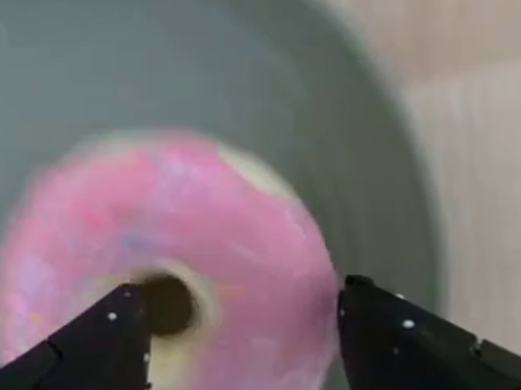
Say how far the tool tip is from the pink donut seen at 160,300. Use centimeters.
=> Approximately 2.2 centimeters
